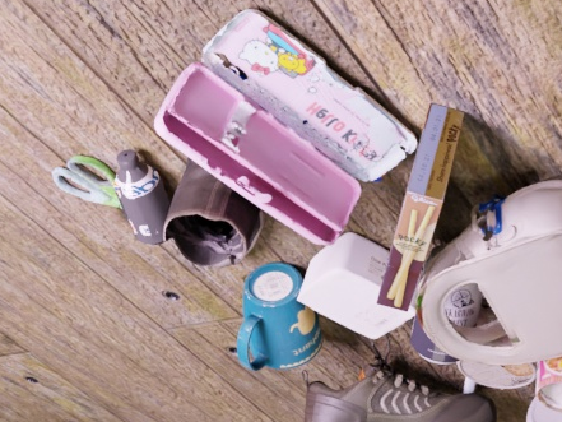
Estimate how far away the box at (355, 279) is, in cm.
125.1
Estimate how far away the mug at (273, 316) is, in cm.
128.8
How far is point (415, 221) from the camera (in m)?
1.061
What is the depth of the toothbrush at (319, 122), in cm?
107.0
